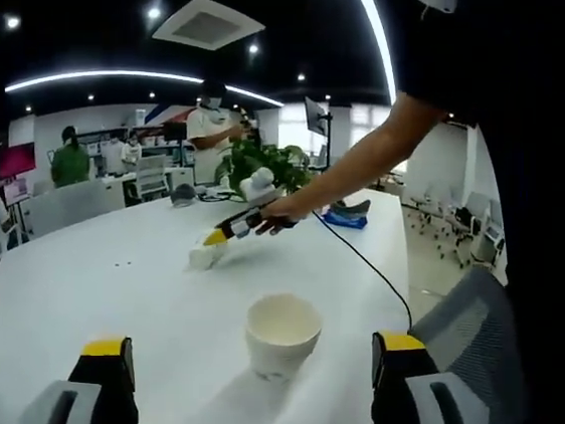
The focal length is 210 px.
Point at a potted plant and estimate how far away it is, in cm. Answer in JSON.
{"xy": [288, 163], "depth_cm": 75.2}
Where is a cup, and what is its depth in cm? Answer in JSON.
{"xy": [283, 324], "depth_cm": 19.6}
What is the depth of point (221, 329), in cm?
30.8
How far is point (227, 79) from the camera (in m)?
3.805
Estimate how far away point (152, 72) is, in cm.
261.3
